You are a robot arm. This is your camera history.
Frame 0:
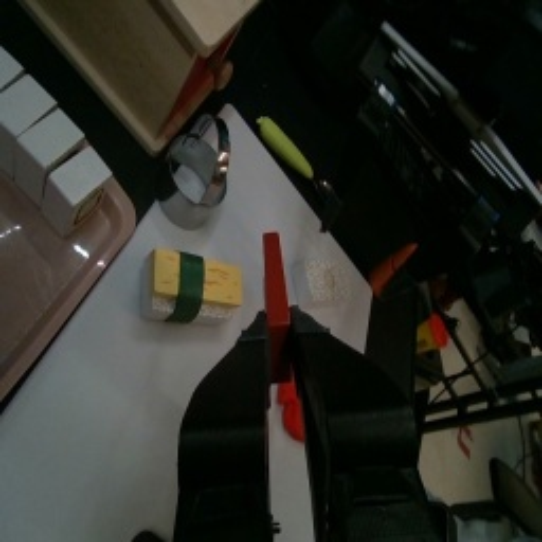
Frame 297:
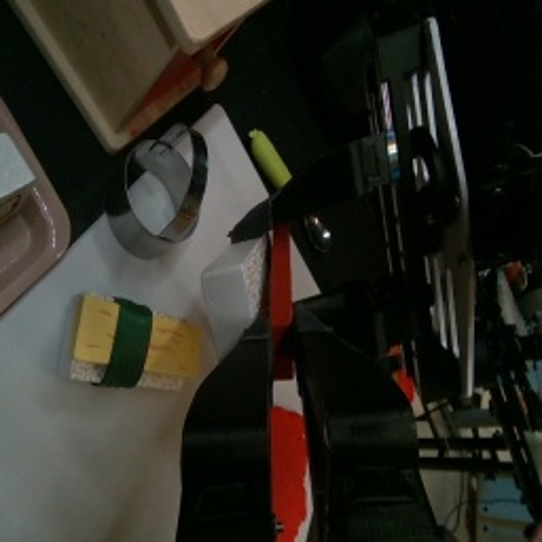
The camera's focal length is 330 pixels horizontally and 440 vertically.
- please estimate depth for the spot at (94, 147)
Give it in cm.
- 23.4 cm
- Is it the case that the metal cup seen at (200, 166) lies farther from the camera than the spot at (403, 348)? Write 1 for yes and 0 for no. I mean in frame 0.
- 0
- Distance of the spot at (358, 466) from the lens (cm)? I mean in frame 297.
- 7.2 cm
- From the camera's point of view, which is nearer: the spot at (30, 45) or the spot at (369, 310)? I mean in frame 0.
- the spot at (30, 45)
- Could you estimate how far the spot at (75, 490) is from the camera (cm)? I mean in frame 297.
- 18.6 cm
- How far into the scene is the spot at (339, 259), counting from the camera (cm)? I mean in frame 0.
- 44.5 cm
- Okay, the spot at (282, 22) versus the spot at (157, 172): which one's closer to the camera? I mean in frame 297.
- the spot at (157, 172)
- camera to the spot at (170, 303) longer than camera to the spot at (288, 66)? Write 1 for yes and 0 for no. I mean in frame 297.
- 0
